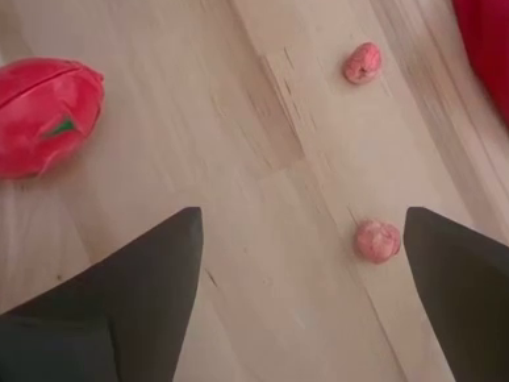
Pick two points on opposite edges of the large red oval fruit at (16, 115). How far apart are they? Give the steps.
Physical size ≈ 4.9 cm
Opposite edges: (15, 62), (18, 177)
Apparent size = sqrt((18 - 15)^2 + (177 - 62)^2) = 115 px
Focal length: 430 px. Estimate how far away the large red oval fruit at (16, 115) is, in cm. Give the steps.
Distance from the camera = focal length * physical size / apparent size = 430 * 4.9 / 115 = 18.3 cm
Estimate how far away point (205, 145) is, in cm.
25.0
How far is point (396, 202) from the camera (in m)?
0.30
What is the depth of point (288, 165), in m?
0.27
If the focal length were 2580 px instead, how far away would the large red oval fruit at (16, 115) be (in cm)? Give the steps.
Distance from the camera = focal length * physical size / apparent size = 2580 * 4.9 / 115 = 109.9 cm
